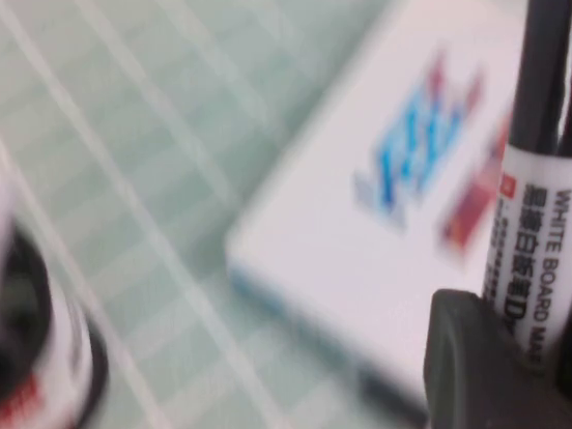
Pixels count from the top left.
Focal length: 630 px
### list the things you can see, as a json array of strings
["whiteboard marker", "white box-like object with blue and red markings", "black and white object at the left edge", "pale green striped surface"]

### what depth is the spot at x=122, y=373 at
~330 mm.

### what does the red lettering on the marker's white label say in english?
the lettering is black, not red, and says white board mar..., with the rest cut off

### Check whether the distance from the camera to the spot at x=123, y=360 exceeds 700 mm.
No.

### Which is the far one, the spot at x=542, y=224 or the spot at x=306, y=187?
The spot at x=306, y=187.

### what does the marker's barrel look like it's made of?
plastic, by the look of it

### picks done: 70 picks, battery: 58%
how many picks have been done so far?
70 picks

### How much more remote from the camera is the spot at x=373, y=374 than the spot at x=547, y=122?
~232 mm.

